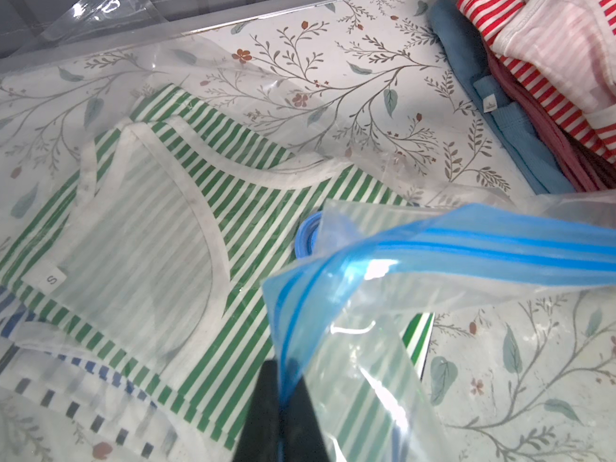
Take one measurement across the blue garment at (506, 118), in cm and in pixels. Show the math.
Actual size ≈ 21.7 cm
Opposite edges: (435, 3), (553, 193)
Size in the image = √((553 − 435)² + (193 − 3)²) = 224 px
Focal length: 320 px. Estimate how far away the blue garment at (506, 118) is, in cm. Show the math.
Depth = focal length × actual size / size in the image = 320 × 21.7 / 224 = 31.0 cm
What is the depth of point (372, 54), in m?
0.331
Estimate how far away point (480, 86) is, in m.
0.306
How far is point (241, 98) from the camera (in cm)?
30.2
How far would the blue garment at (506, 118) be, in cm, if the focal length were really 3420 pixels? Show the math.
Depth = focal length × actual size / size in the image = 3420 × 21.7 / 224 = 331.3 cm
